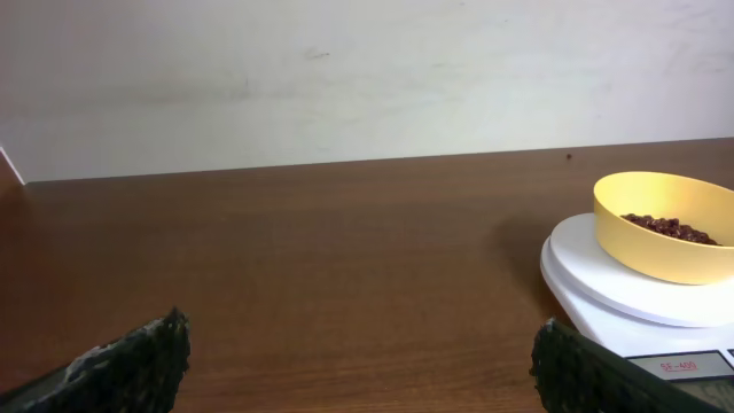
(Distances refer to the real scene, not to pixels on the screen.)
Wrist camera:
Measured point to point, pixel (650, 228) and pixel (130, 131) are 69 cm apart.
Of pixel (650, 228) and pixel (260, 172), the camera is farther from pixel (260, 172).
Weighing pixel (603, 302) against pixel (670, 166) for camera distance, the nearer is pixel (603, 302).
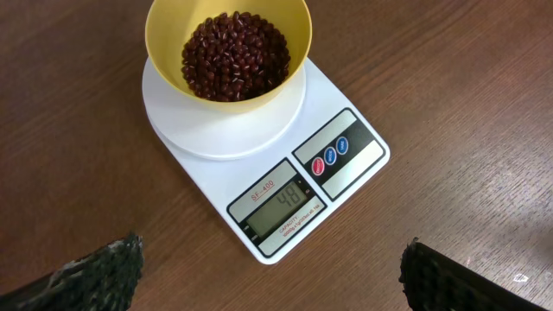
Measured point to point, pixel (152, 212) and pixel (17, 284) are 12 cm apart.
